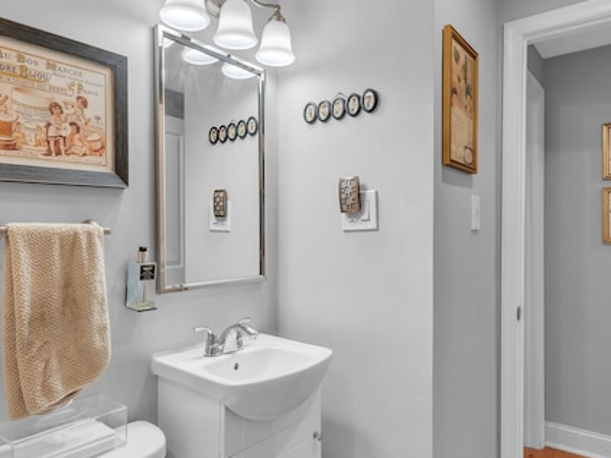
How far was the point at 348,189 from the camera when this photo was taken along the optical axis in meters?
1.61

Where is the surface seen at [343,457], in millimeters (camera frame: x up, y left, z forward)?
(-862, -135, 1678)

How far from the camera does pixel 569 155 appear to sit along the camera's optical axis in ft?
9.33

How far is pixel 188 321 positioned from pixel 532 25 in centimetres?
191

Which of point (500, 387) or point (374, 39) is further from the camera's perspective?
point (500, 387)

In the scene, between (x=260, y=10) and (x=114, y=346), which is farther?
(x=260, y=10)

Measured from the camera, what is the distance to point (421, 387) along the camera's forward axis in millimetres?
1493

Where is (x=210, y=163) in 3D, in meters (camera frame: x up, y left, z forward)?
(0.24, 0.35, 1.59)

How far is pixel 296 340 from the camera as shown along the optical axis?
1.82 metres

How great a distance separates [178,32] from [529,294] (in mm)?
2525

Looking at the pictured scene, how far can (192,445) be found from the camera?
4.08 ft

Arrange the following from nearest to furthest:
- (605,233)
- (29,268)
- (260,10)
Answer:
1. (29,268)
2. (260,10)
3. (605,233)

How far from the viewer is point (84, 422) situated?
110 centimetres

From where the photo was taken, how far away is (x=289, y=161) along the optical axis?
72.6 inches

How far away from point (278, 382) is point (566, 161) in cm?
248

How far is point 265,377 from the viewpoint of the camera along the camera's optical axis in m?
1.20

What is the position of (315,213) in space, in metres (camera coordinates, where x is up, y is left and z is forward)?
(0.06, -0.03, 1.76)

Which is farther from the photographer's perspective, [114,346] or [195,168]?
[195,168]

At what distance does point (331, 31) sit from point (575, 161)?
1921 millimetres

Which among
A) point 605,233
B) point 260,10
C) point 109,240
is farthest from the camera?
point 605,233

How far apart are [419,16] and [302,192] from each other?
741mm

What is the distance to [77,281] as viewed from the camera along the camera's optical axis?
40.9 inches

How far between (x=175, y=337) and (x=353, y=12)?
52.2 inches
